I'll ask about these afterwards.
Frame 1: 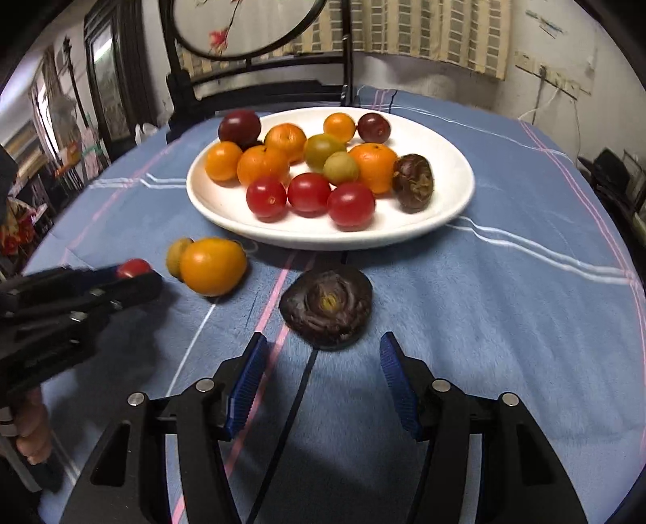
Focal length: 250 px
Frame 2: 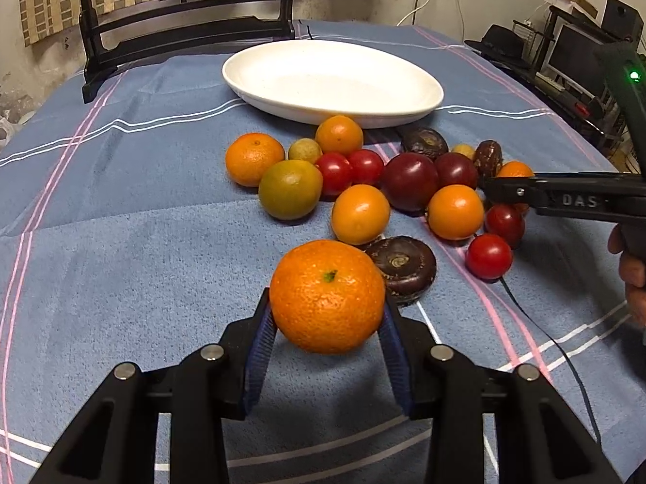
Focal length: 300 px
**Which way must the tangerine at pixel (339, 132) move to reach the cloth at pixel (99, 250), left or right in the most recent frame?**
left

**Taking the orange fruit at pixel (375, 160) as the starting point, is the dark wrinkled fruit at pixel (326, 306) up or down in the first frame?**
down

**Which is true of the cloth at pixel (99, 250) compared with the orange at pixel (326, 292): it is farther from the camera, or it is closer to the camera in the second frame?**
farther

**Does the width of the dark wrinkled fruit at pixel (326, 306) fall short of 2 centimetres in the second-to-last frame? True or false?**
false

